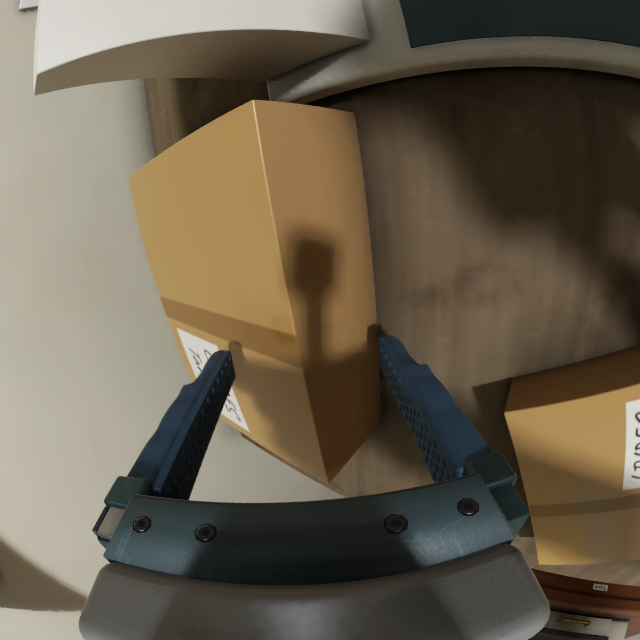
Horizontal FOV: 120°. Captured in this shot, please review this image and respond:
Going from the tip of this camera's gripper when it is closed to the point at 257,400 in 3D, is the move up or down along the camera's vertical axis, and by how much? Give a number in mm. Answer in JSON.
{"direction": "down", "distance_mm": 36}

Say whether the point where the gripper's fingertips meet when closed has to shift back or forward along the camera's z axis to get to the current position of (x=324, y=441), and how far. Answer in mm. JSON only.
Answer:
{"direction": "forward", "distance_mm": 21}

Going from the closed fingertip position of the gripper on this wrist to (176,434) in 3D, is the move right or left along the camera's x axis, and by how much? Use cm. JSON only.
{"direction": "left", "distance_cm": 4.1}

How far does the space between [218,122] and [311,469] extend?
0.747 feet

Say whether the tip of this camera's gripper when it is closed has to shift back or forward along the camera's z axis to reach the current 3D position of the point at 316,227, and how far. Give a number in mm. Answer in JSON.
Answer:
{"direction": "back", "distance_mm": 21}

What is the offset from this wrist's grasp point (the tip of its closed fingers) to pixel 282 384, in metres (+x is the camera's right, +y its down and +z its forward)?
(-0.014, 0.017, 0.010)

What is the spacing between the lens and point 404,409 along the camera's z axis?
0.119m

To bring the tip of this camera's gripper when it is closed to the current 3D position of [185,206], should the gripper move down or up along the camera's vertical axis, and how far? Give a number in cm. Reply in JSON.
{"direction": "up", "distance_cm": 8.8}

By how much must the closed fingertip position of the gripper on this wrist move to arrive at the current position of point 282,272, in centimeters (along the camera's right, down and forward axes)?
(-0.9, -4.2, -3.2)

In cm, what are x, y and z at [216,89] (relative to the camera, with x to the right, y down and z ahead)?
(-9.1, -20.2, 20.4)

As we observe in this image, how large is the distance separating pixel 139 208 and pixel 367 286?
19.0 cm

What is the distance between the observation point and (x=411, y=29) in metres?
0.092

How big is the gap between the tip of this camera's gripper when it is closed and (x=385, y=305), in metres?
0.072

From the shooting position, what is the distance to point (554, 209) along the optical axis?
0.113 m

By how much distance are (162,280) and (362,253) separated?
0.163 meters

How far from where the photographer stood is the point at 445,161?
138mm

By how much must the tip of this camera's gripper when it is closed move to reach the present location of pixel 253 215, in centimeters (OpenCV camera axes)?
(-2.2, -6.8, -3.7)

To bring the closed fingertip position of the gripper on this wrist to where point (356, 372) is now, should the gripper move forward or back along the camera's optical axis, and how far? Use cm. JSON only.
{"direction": "forward", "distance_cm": 3.8}

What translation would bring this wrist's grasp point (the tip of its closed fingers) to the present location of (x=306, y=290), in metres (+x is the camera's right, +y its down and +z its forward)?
(0.002, -0.035, -0.018)

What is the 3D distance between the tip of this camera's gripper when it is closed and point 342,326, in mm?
30
